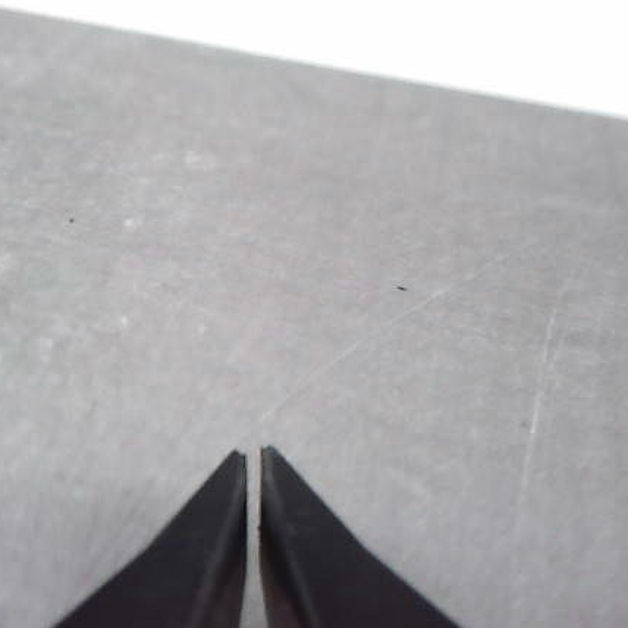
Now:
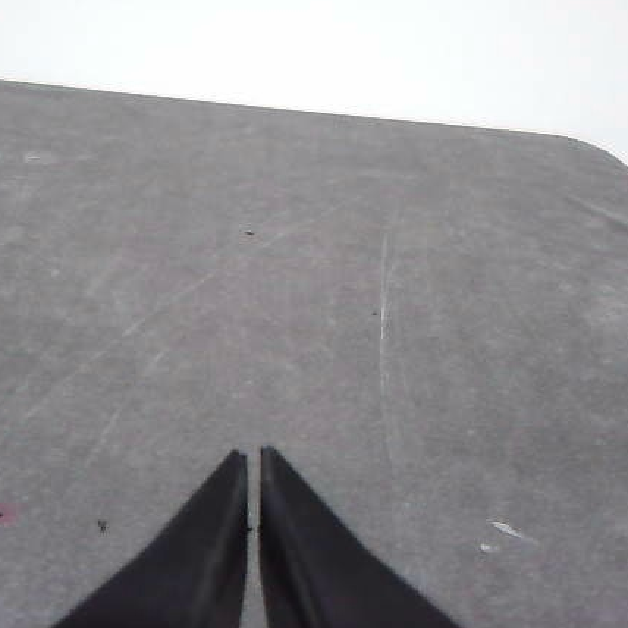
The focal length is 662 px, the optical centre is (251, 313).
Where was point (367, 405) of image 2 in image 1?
[495, 557]
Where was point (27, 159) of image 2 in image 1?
[188, 161]
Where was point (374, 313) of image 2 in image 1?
[523, 423]
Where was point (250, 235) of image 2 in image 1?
[402, 291]
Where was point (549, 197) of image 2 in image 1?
out of view
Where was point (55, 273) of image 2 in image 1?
[201, 329]
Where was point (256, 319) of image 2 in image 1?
[393, 416]
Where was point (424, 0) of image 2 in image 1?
out of view
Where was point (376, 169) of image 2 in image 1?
[561, 195]
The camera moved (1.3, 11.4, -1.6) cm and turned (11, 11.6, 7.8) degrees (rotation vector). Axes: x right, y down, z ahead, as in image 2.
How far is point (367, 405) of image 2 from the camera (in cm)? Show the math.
In image 1: (495, 557)
Lens distortion: small
Corrected for the turn = (495, 557) rotated by (-11, -11.6, -7.8) degrees = (406, 665)
Disparity in y = 665 − 405 = 260 px
Pixels from centre = 665 − 313 = 352 px
Depth = (focal length × move down − pixels from centre × move ahead) / disparity = (662 × 11.4 − 352 × (-1.6)) / 260 = (7546.8 − (-563.2)) / 260 = 8110 / 260 = 31.2 cm
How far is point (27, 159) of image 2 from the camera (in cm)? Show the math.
In image 1: (188, 161)
Lens distortion: small
Corrected for the turn = (188, 161) rotated by (-11, -11.6, -7.8) degrees = (39, 306)
Disparity in y = 306 − 159 = 147 px
Pixels from centre = 306 − 313 = -7 px
Depth = (focal length × move down − pixels from centre × move ahead) / disparity = (662 × 11.4 − (-7) × (-1.6)) / 147 = (7546.8 − 11.2) / 147 = 7535.6 / 147 = 51.3 cm
